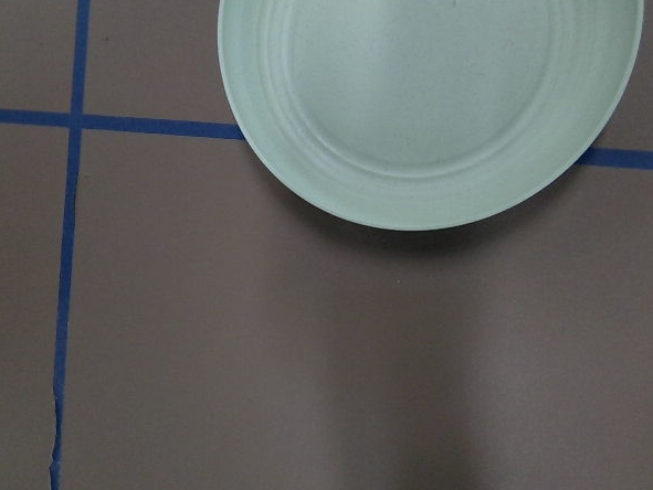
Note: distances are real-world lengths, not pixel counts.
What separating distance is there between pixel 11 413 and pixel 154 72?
0.925ft

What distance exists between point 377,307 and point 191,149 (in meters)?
0.16

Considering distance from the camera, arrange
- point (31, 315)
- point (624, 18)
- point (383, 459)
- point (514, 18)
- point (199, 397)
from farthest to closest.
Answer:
point (31, 315)
point (199, 397)
point (383, 459)
point (514, 18)
point (624, 18)

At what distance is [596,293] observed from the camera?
0.29 meters

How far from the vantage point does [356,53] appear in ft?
1.02

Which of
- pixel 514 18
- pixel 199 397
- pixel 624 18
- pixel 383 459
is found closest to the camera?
pixel 624 18

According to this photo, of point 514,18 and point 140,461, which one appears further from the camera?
point 140,461

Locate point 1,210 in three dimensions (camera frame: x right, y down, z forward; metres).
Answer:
(-0.245, -0.026, 0.385)

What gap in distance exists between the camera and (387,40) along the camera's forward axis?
306mm

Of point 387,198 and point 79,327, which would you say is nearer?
point 387,198

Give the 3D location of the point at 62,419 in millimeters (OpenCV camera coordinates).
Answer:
(-198, 132, 385)

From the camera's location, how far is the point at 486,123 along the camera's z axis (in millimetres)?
296

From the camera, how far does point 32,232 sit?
37.9cm

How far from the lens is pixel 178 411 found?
1.185 feet

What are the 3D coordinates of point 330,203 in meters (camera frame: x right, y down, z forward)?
(0.003, -0.024, 0.296)

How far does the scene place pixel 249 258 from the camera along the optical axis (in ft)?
1.12

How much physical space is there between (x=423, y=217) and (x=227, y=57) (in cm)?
15.0

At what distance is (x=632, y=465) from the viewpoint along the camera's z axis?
0.29 m

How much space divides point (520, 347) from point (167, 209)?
9.72 inches

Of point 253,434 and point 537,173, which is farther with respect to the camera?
point 253,434

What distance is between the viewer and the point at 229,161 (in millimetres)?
340

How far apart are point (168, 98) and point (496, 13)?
0.22 metres

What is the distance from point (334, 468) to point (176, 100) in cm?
26.8
